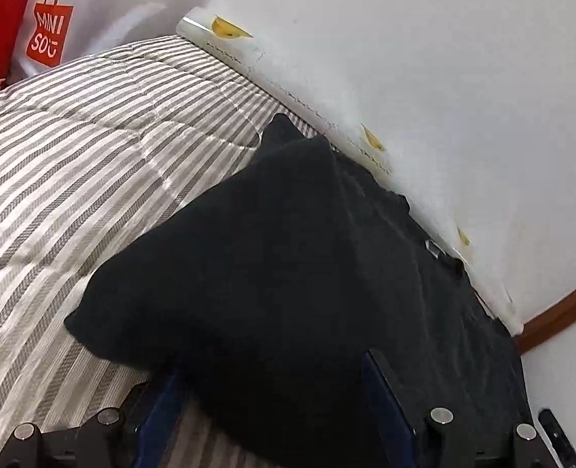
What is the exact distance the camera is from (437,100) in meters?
0.39

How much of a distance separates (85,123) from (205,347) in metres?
0.15

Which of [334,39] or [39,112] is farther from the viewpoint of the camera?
[334,39]

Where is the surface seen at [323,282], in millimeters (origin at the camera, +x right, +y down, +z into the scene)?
(16, 22, 142)

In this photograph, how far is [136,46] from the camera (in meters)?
0.24

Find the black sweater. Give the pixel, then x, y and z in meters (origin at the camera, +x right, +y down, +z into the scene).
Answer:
(307, 286), at (0.009, 0.023, 0.137)

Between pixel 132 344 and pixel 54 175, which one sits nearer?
pixel 132 344

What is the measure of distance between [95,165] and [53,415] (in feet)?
0.40

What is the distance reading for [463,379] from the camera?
0.24 meters

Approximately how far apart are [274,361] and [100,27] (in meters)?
0.41

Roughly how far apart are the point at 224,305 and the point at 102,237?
0.06m

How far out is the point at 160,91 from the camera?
8.59 inches

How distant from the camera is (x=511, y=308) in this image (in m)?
0.56

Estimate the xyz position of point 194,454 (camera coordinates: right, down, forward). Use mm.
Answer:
(-33, 77, 87)

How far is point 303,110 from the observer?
1.196 feet

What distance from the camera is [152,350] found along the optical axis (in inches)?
3.84

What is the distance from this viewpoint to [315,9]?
0.34 meters

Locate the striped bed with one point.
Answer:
(2, 205)

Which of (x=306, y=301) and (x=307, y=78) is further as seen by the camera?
(x=307, y=78)
